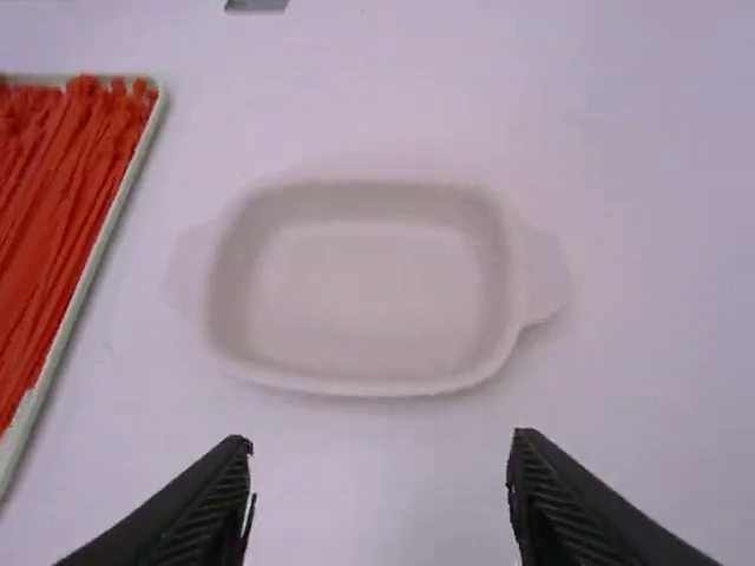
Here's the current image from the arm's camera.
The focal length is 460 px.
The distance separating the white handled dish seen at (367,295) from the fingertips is 21.7 centimeters.
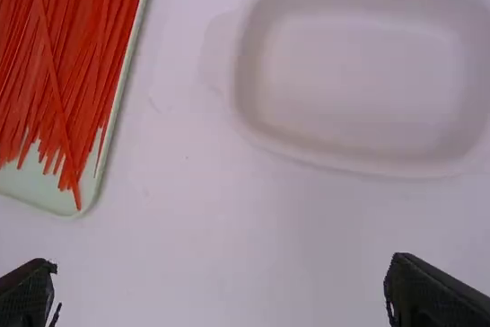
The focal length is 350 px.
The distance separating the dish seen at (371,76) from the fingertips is 24.3 centimeters.
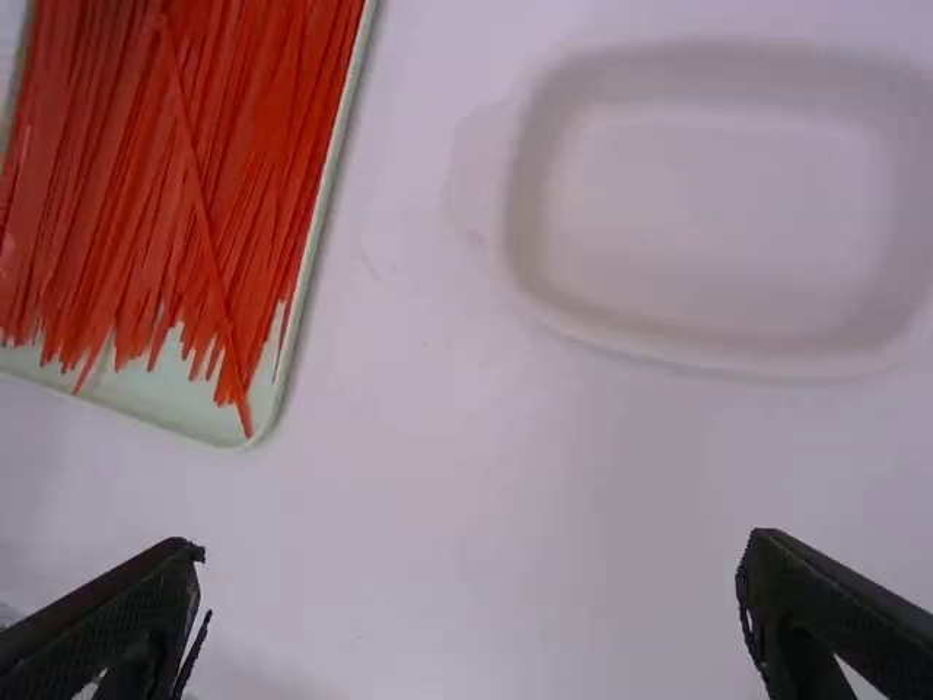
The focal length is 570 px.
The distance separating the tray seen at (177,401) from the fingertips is 32.1 centimeters.
